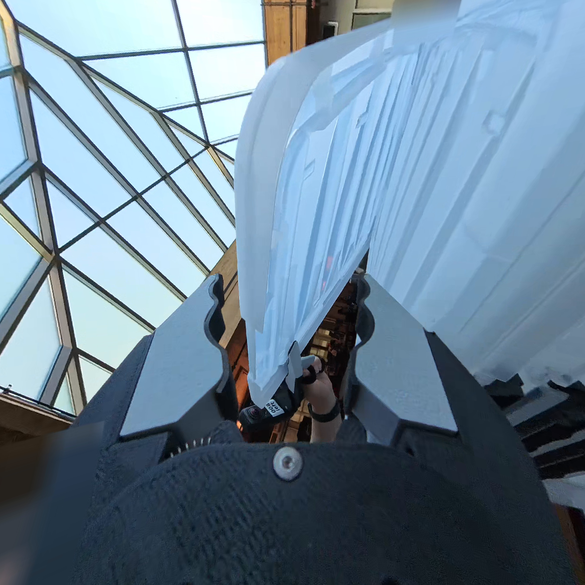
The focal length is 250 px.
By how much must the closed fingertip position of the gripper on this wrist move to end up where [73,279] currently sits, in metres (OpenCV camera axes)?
(-3.118, -0.167, 3.349)

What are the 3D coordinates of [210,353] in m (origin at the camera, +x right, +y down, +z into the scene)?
(-0.027, 0.020, 0.080)

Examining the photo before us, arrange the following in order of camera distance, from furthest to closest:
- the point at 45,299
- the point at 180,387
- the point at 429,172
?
1. the point at 45,299
2. the point at 429,172
3. the point at 180,387

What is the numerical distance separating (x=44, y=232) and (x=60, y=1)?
3.333 m

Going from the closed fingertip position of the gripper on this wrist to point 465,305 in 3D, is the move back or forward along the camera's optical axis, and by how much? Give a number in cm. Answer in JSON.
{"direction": "back", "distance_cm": 6.6}

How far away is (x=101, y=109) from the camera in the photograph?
4104mm

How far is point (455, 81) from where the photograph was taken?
0.566 ft

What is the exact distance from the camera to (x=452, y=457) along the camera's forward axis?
0.055 metres

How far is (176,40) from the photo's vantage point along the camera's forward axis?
14.852 ft

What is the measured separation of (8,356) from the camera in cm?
264.5

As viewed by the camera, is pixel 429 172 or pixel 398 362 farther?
pixel 429 172

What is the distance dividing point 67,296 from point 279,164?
4.529 metres

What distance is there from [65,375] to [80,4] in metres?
5.358

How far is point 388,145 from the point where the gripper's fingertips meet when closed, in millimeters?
304

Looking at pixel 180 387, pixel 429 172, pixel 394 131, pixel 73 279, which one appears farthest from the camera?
pixel 73 279

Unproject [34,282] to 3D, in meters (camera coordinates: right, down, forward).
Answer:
(-3.154, -0.121, 3.005)

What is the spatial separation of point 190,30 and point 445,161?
683.9 centimetres

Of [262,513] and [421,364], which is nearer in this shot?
[262,513]

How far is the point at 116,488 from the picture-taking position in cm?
5.0

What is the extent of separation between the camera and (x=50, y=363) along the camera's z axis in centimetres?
316.4

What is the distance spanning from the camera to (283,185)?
14.8cm

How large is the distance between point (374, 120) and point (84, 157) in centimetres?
527.5

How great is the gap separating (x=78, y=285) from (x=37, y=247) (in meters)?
0.649

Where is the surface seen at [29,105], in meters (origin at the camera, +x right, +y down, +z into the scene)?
(-3.551, -2.522, 3.316)

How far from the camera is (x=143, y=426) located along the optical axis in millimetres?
61

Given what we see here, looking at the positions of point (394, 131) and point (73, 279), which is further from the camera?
point (73, 279)

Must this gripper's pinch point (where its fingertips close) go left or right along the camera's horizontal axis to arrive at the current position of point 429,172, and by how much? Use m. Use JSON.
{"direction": "right", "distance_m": 0.108}
